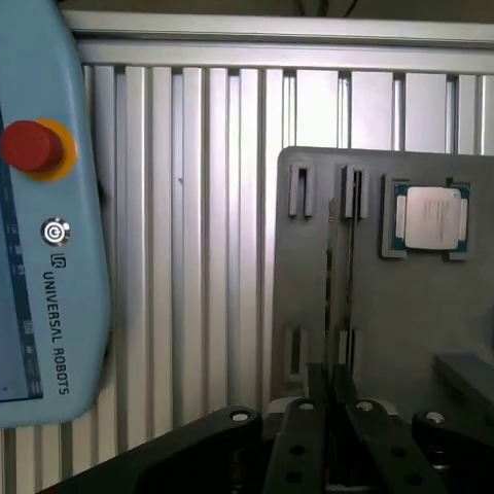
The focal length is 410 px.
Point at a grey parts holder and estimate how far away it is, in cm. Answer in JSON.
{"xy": [416, 308], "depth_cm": 29.1}
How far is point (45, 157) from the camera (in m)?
0.226
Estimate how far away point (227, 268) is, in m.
0.293
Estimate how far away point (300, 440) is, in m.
0.090
